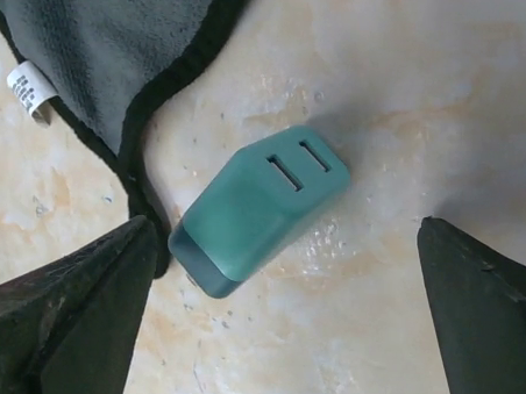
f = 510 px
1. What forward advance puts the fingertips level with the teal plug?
0.007 m.
